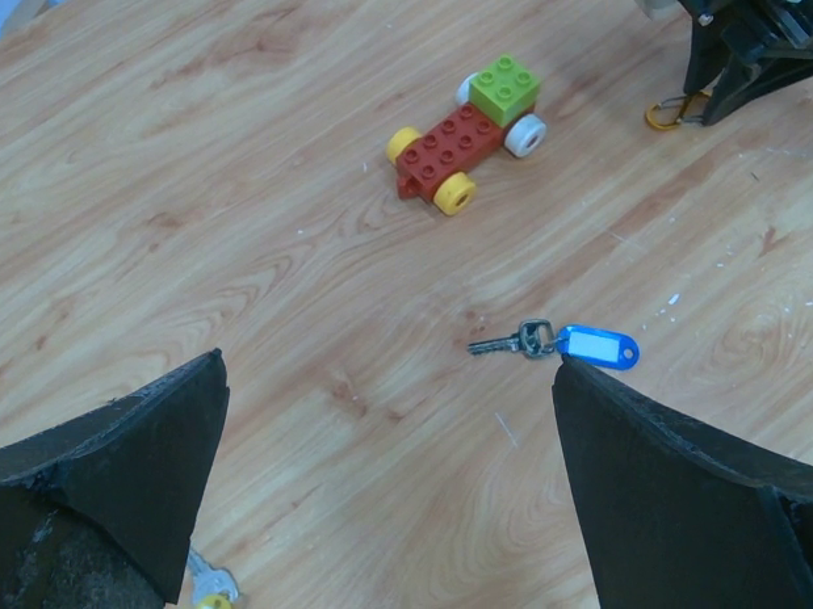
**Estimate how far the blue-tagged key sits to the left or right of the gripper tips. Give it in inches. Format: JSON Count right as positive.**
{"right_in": 5.0}

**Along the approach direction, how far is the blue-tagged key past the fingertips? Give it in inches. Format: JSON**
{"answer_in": 4.4}

